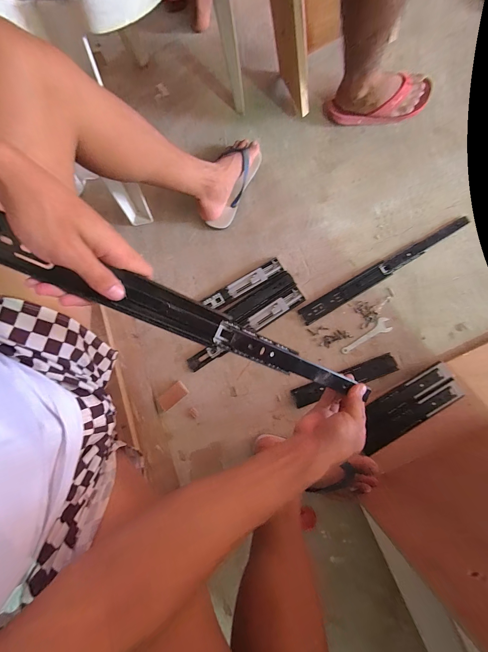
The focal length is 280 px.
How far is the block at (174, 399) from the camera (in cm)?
64.8
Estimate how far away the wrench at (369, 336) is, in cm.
66.6
